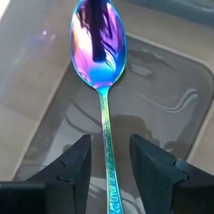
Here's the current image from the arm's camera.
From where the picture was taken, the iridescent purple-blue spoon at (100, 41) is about 13.5 cm away.
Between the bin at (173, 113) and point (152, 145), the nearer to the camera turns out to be point (152, 145).
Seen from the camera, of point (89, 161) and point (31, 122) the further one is point (31, 122).
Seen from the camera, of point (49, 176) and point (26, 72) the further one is point (26, 72).
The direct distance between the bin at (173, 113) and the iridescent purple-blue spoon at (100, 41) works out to 8.0 cm.
